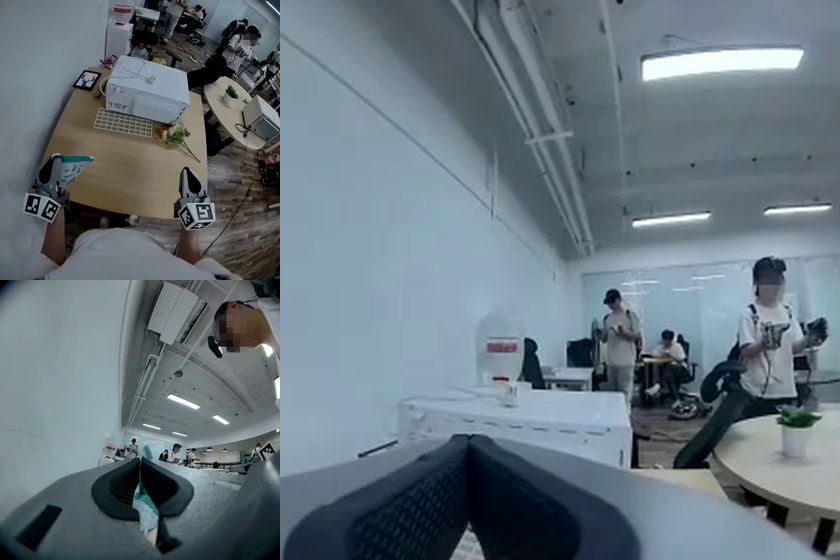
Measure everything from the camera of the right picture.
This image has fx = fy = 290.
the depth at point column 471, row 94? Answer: Estimated at 207.7 centimetres.
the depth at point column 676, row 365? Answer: Estimated at 481.8 centimetres.
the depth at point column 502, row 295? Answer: Estimated at 235.0 centimetres.
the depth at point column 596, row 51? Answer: Estimated at 250.0 centimetres.
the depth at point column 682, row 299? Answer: Estimated at 536.0 centimetres.
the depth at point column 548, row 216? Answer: Estimated at 463.9 centimetres.
